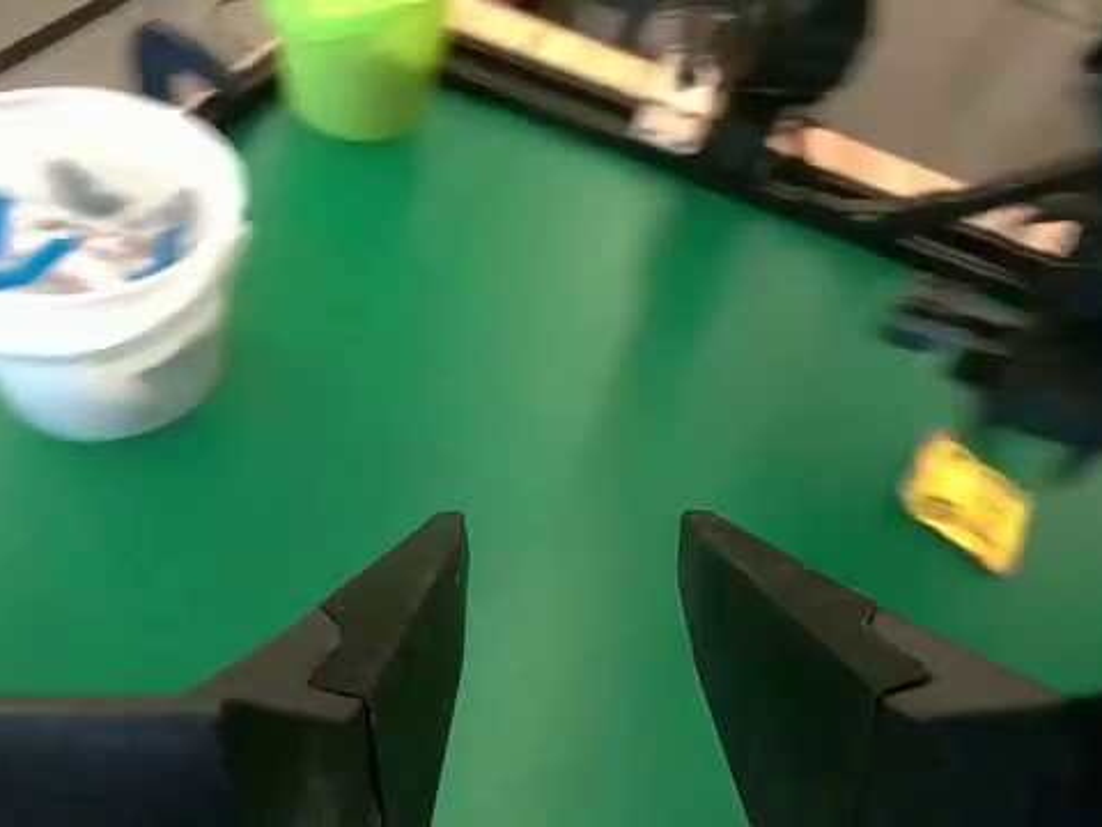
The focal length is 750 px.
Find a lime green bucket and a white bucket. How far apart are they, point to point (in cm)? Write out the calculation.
Lime green bucket: pixel (363, 44), depth ≈ 49.8 cm
White bucket: pixel (99, 359), depth ≈ 31.7 cm
Difference in the image plane ≈ 23.9 cm
Depth difference = 49.8 - 31.7 = 18.1 cm
Straight-line distance = sqrt(difference in the image plane^2 + depth difference^2) = sqrt(23.9^2 + 18.1^2) = 30.0 cm
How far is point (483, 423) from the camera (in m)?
0.44
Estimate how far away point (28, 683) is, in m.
0.31
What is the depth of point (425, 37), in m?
0.51
